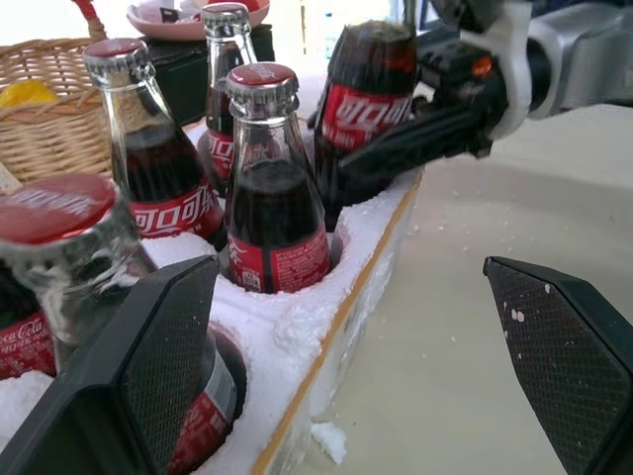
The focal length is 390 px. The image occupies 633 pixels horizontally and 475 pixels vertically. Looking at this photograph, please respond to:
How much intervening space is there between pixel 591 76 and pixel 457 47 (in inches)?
3.04

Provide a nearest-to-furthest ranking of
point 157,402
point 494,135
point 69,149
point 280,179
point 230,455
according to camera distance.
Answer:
point 157,402, point 230,455, point 280,179, point 494,135, point 69,149

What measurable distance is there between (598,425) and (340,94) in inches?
7.31

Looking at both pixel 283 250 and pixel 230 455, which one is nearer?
pixel 230 455

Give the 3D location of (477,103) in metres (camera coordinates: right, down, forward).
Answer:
(0.086, -0.072, 0.208)

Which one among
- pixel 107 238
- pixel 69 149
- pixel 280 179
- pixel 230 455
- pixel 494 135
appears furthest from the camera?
pixel 69 149

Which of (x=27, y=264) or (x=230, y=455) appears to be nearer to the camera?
(x=27, y=264)

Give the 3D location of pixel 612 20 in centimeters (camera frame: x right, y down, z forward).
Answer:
(16.0, -11.8, 21.0)

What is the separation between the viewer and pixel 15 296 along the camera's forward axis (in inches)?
5.70

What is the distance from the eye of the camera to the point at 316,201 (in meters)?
0.19

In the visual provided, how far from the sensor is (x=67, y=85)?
48.4cm

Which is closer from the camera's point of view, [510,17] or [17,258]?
[17,258]

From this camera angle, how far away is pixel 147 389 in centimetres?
6.4

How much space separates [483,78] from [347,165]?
0.09 meters

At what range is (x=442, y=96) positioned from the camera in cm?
22.5

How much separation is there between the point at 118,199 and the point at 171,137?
121mm

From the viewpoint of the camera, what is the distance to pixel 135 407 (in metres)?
0.06

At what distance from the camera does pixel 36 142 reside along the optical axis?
351mm

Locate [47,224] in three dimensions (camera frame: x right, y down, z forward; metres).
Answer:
(-0.059, -0.003, 0.085)

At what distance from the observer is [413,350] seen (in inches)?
10.20

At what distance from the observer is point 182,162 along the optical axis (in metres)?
0.21

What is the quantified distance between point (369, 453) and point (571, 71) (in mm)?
238

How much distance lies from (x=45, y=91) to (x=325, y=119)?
41.2 centimetres
